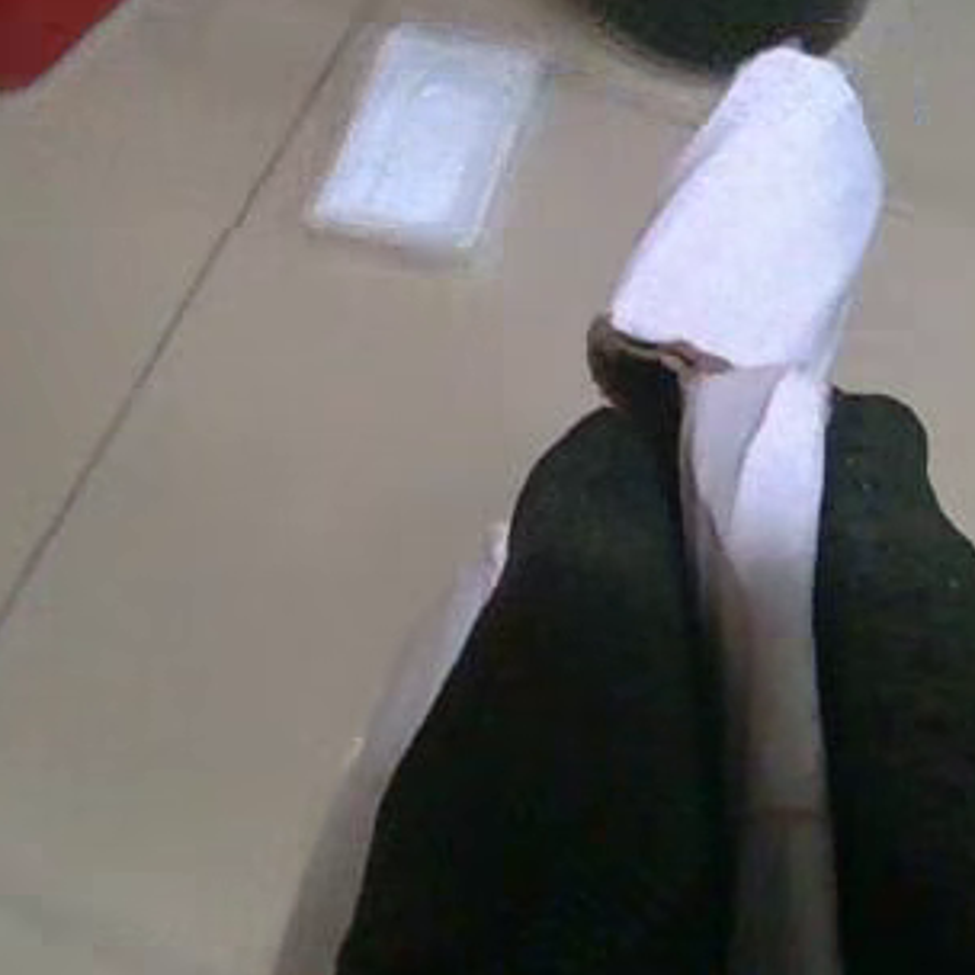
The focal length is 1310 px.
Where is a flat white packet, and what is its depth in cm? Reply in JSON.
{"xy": [431, 142], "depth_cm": 84.9}
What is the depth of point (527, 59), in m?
0.868
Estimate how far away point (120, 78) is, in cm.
88.2
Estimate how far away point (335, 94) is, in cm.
87.0
